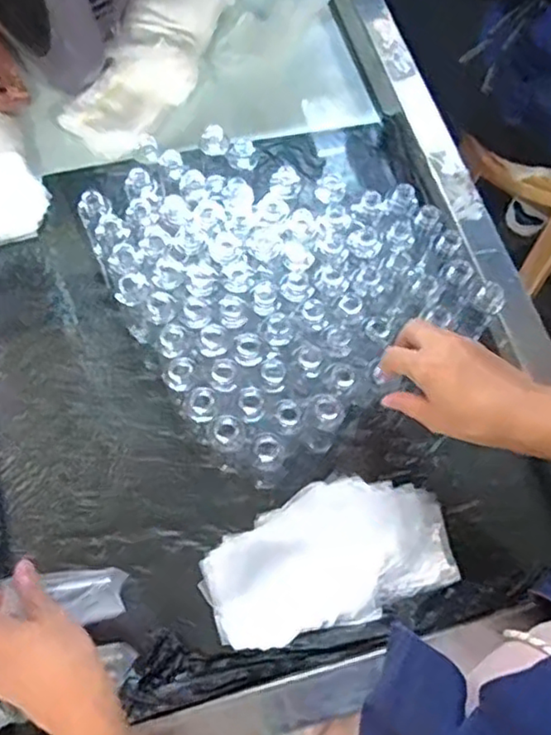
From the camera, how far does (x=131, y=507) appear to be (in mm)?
607

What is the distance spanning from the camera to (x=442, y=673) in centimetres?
38.6

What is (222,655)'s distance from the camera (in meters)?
0.534

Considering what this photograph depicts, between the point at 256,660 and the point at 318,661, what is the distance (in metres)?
0.051

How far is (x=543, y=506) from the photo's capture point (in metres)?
0.627

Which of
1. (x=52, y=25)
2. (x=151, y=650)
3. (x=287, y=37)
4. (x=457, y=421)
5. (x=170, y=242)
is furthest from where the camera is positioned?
(x=287, y=37)

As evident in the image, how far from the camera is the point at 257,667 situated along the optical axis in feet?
1.721

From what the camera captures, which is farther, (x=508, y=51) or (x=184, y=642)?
(x=508, y=51)

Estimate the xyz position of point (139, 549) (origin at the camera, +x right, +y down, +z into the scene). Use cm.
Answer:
(-12.8, 17.0, 59.6)

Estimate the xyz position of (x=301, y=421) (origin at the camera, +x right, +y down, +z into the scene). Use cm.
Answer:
(2.2, 4.6, 55.0)

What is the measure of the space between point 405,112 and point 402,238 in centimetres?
20.0

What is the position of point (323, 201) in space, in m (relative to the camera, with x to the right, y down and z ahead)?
(0.047, -0.163, 0.640)

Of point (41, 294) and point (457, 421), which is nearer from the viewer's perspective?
point (457, 421)

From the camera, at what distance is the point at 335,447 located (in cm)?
61.8

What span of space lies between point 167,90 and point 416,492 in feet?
1.757

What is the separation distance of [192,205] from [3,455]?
0.996 ft

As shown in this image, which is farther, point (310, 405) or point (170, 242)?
point (170, 242)

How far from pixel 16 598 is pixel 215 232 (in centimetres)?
36.5

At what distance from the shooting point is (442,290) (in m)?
0.604

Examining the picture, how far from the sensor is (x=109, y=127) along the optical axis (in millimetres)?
734

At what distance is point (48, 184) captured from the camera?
0.710 m

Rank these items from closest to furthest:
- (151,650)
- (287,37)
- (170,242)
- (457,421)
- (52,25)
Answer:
1. (457,421)
2. (151,650)
3. (170,242)
4. (52,25)
5. (287,37)

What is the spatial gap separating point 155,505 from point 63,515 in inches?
3.37
